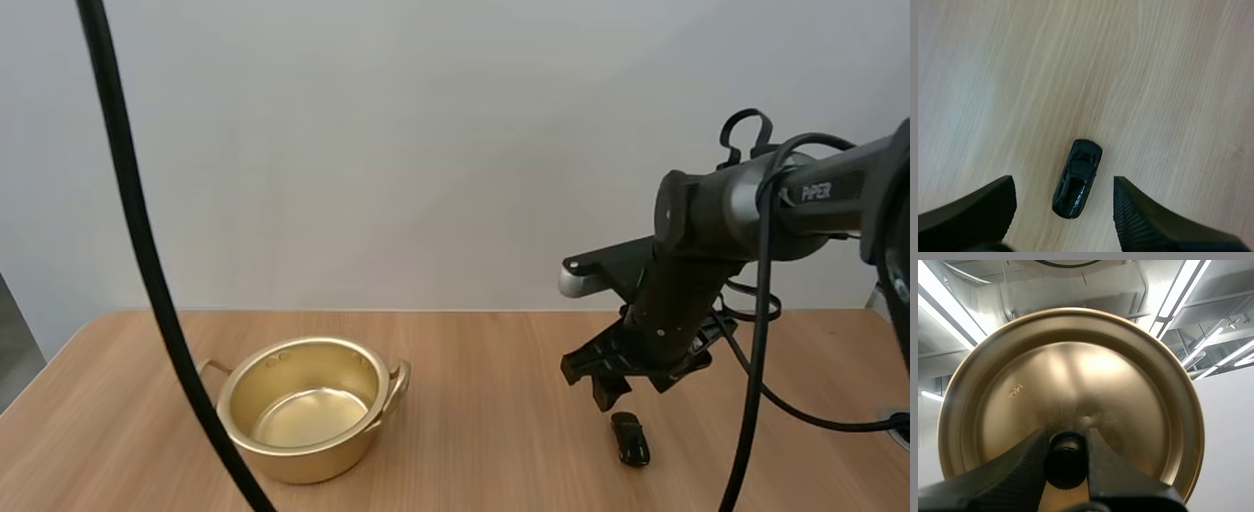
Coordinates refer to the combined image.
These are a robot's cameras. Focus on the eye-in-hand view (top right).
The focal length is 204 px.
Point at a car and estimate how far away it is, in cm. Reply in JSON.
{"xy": [1076, 178], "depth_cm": 16.9}
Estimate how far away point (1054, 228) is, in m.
0.189
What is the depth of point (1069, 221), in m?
0.190
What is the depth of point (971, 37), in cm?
18.1
